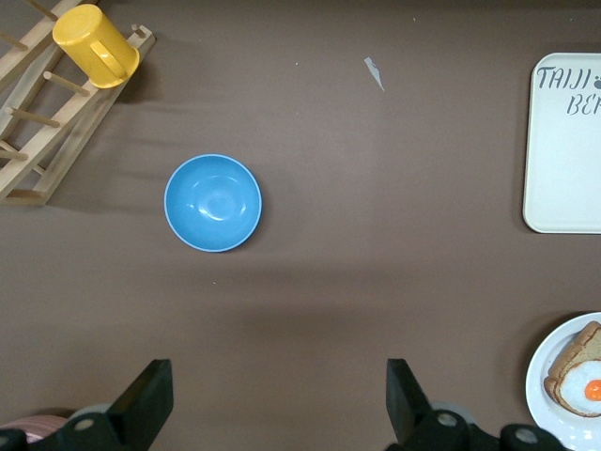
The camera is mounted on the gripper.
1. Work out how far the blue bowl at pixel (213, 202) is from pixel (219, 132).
0.10 metres
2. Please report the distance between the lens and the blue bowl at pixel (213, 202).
0.54 metres
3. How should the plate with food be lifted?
Keep it level
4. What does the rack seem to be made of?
Wood
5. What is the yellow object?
A mug
